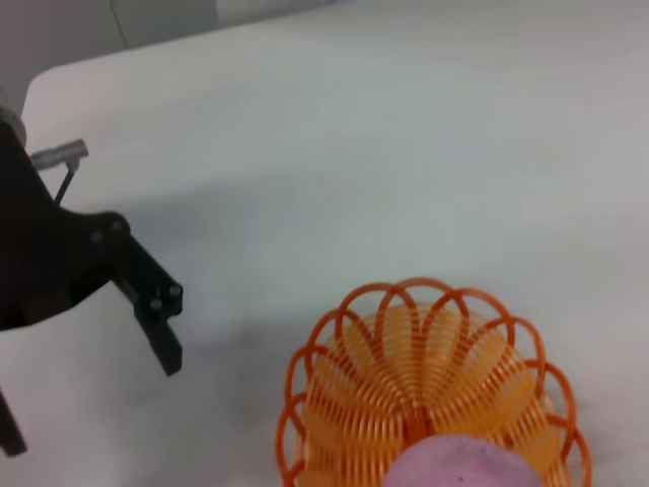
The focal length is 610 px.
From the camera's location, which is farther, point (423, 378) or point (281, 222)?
point (281, 222)

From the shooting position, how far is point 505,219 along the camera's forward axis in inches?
15.95

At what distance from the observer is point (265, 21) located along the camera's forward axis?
0.671 m

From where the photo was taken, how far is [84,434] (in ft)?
1.080

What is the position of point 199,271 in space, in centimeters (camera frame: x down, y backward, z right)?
(1.8, -40.7, -8.7)

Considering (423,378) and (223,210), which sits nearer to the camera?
(423,378)

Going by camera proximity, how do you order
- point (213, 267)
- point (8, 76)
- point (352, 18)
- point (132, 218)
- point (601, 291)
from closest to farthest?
point (601, 291), point (213, 267), point (132, 218), point (352, 18), point (8, 76)

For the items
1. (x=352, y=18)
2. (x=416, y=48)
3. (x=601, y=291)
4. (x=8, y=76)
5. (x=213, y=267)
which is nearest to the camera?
(x=601, y=291)

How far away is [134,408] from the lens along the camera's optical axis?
0.337 meters

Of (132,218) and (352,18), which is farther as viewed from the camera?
(352,18)

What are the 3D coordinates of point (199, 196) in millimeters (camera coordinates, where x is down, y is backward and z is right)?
(-37, -465, -100)

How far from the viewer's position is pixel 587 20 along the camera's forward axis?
22.86 inches

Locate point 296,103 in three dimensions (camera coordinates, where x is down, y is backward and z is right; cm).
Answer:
(-12.4, -54.2, -3.0)

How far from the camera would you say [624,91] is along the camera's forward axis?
491 millimetres

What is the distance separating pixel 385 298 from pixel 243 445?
10.3 centimetres

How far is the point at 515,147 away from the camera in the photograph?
1.502 ft

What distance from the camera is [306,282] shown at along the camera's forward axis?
38.7cm

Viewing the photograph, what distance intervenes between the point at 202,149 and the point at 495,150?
9.23 inches

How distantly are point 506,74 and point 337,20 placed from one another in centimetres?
20.7

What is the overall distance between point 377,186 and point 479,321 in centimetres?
16.9

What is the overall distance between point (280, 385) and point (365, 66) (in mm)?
346

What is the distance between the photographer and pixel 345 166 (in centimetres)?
46.8

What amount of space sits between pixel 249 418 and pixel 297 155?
0.230 metres
